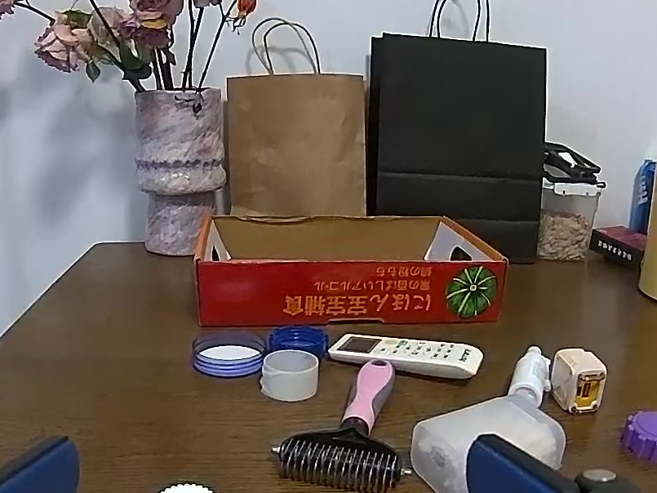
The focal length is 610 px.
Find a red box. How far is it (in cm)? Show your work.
Pixel: (261, 270)
Edge pixels: (196, 271), (505, 271)
Span in pixels = 505 - 196 = 309 px
True span: about 32.0 cm
Distance = focal length * true span / span in pixels = 610 * 32.0 / 309 = 63.2 cm
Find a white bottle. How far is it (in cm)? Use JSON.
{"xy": [442, 439], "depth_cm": 35.1}
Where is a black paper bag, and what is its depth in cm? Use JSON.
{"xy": [456, 112], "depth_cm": 80.2}
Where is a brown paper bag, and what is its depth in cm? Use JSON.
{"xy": [293, 126], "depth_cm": 85.8}
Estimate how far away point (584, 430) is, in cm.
42.0
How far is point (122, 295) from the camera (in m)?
0.702
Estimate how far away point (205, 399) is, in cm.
47.5
